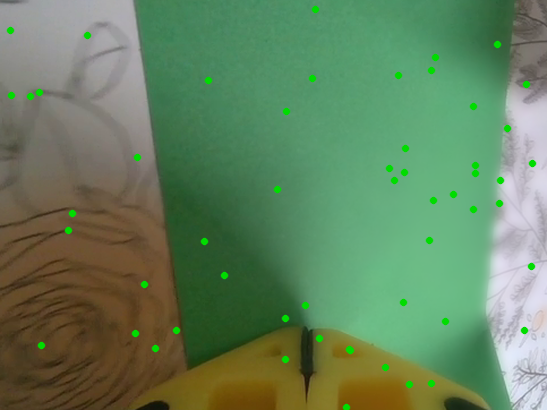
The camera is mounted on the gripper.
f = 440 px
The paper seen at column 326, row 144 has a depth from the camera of 8.7 centimeters.
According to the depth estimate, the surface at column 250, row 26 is 7.3 centimeters from the camera.
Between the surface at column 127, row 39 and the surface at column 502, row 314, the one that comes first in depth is the surface at column 127, row 39.
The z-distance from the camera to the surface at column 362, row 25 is 8.6 centimeters.
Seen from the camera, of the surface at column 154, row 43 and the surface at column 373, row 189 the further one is the surface at column 373, row 189.
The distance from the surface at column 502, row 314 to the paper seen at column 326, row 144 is 10.7 centimeters.
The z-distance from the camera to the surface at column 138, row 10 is 6.2 centimeters.
